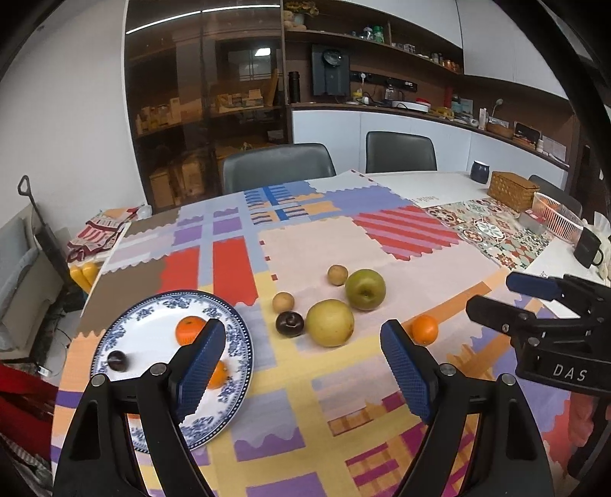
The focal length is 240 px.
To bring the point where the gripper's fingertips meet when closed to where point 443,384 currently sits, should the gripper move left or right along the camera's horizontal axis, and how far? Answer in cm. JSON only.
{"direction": "right", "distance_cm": 5.1}

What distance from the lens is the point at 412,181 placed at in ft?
2.26

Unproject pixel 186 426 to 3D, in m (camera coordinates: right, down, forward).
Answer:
(-0.105, 0.150, 0.153)

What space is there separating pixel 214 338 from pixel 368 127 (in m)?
1.37

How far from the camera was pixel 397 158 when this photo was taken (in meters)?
0.89

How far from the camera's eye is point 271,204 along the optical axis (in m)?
0.55

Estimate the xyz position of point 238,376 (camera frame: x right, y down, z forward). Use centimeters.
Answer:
(-6.1, 11.1, 19.8)

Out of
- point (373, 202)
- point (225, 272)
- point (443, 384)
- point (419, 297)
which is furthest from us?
point (373, 202)

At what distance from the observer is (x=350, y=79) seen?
126.7 centimetres

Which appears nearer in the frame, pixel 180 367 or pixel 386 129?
pixel 180 367

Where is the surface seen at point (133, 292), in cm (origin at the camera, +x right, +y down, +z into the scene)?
(-27.8, 5.3, 31.0)

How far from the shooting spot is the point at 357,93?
1.30m

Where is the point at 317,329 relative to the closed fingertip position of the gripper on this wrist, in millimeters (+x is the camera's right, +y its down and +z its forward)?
(14, 32, 88)

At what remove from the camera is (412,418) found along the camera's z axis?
0.531ft

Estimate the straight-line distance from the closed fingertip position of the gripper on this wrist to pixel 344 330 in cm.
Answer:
9.9

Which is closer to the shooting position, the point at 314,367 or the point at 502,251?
the point at 314,367

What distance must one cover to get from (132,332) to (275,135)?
50.72 inches

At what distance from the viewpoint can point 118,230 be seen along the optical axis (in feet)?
3.29

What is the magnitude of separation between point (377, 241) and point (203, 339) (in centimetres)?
35.6

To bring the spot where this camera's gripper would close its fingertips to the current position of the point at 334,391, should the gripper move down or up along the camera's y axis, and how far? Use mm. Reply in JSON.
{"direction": "down", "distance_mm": 89}

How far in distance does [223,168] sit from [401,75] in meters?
1.75

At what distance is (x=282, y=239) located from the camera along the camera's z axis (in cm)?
41.7

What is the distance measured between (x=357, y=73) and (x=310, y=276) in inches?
66.00

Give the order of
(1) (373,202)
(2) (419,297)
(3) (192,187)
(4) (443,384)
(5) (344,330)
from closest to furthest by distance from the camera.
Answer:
(4) (443,384) < (5) (344,330) < (2) (419,297) < (1) (373,202) < (3) (192,187)

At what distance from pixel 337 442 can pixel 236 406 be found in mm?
93

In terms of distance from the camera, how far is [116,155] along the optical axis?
3.450 ft

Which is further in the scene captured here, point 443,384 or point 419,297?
point 419,297
